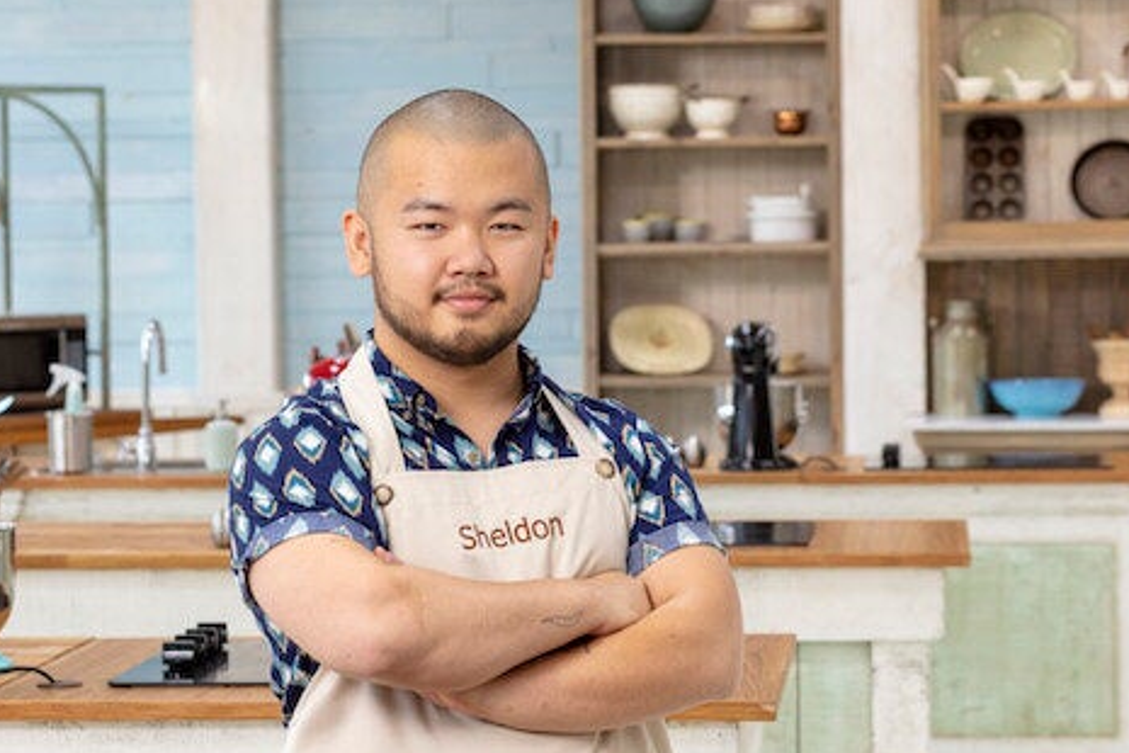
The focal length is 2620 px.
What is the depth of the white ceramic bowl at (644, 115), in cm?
810.2
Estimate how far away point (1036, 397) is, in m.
7.70
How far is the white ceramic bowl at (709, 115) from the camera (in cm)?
808.6
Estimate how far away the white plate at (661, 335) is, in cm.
829.7
